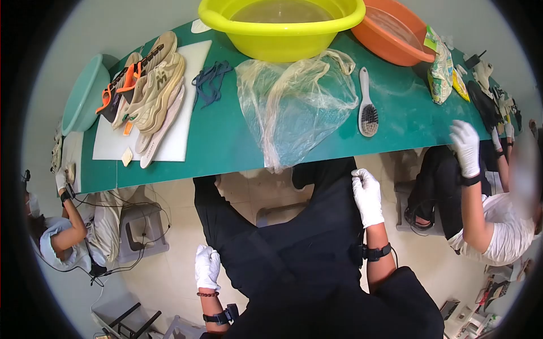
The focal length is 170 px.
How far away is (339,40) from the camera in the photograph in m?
0.401

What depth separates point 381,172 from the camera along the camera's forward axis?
1.073 m

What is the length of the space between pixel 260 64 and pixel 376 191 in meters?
0.428

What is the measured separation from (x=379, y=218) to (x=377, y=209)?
0.023 metres

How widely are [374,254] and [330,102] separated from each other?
38.7 cm

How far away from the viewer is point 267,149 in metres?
0.356

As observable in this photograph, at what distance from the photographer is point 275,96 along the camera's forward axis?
370 millimetres

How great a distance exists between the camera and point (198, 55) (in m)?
0.369

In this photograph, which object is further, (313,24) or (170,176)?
(170,176)

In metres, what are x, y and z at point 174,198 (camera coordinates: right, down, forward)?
(-0.813, 0.229, 1.073)

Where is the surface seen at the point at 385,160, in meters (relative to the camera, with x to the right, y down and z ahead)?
(0.693, -0.053, 1.062)

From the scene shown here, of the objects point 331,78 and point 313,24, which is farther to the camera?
point 331,78

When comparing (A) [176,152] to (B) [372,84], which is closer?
(A) [176,152]

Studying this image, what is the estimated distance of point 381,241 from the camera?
35.2 cm

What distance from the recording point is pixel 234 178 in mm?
1061

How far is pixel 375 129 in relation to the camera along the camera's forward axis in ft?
1.133

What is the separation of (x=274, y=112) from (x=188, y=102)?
0.219 meters

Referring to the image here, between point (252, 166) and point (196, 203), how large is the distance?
384 millimetres

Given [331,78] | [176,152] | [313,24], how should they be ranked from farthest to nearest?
[331,78]
[176,152]
[313,24]

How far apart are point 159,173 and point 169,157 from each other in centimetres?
5.2

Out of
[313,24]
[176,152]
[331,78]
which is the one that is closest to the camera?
[313,24]

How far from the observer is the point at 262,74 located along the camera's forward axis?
376 millimetres

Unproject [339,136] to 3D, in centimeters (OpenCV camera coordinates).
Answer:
(12.0, -7.0, 36.8)
